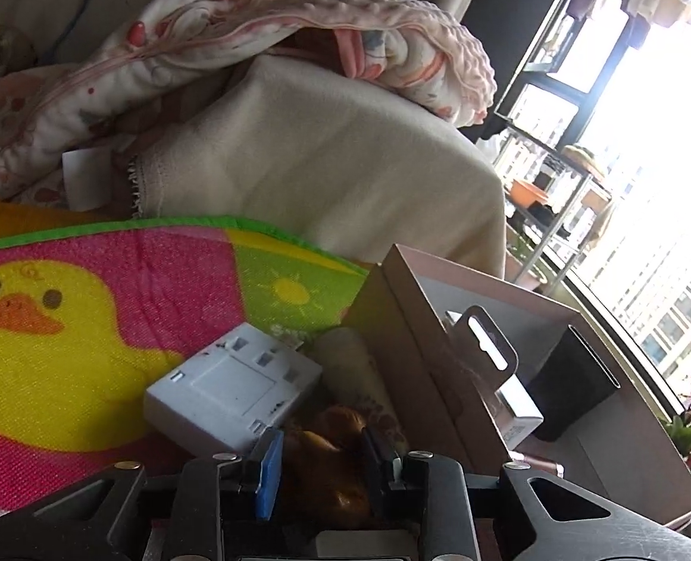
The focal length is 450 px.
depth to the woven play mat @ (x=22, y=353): 15.5 centimetres
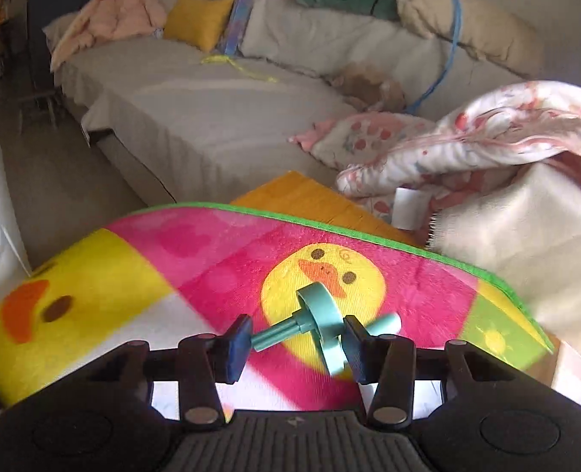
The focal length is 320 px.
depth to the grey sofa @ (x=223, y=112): 66.5 centimetres
